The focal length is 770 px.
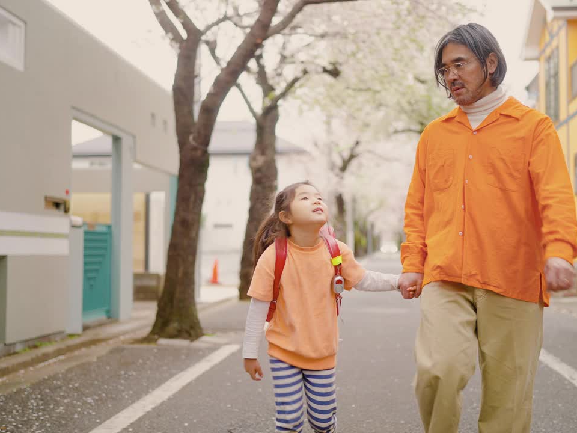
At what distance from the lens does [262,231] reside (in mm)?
3993

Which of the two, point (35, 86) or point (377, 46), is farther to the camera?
point (377, 46)

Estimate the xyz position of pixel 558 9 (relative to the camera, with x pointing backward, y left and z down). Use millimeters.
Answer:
(-21831, -7672, -5880)

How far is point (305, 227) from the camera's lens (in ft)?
12.7

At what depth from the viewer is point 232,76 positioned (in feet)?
33.5

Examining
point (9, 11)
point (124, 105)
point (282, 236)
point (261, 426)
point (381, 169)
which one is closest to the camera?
point (282, 236)

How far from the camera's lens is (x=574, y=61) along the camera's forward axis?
22248 millimetres

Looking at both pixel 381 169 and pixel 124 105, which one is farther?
pixel 381 169

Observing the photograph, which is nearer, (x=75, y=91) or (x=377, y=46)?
(x=75, y=91)

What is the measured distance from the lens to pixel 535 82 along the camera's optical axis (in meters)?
39.2

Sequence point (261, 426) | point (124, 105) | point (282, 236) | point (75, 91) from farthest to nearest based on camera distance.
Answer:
point (124, 105)
point (75, 91)
point (261, 426)
point (282, 236)

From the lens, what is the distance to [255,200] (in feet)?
60.6

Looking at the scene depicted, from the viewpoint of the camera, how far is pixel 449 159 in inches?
134

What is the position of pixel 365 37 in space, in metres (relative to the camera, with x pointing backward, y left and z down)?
(-16.74, -1.67, -3.89)

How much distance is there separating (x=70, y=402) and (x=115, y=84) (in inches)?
292

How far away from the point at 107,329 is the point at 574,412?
7.50 meters

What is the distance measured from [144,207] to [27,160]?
31.6ft

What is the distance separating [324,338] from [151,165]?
1146 cm

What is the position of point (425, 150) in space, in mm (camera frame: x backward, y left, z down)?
(-3571, -634, -308)

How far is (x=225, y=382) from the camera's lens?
6.97m

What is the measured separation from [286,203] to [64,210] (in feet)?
23.4

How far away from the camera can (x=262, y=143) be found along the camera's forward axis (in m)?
18.3

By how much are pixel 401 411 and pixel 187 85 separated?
6393 mm
